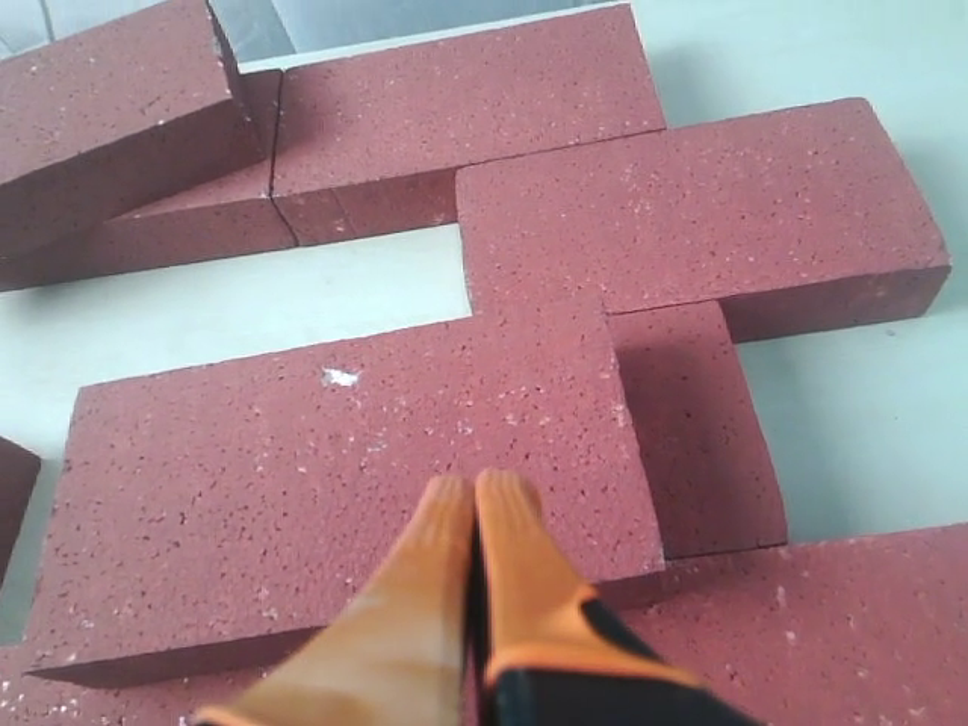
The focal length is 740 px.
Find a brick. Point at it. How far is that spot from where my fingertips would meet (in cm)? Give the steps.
Where the fingertips would meet: at (478, 529), depth ≈ 12.0 cm
Brick: at (378, 129), depth ≈ 46.7 cm
Ahead = object depth − fingertip depth = 46.7 − 12.0 = 34.7 cm
Right of the fingertips ≈ -6.4 cm
Down from the fingertips ≈ -15.8 cm
Total distance = √(ahead² + right² + down²) = √(34.7² + (-6.4)² + (-15.8)²) = 38.7 cm
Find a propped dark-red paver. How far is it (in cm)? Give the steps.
Location: (236, 492)
Edge pixels: (46, 549), (635, 441)
Apparent size = √((635 − 46)² + (549 − 441)²) = 599 px
True size ≈ 23.4 cm
Distance = focal length × true size / apparent size = 740 × 23.4 / 599 = 28.9 cm
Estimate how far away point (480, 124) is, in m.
0.455
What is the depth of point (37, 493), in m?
0.426
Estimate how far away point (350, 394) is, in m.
0.313
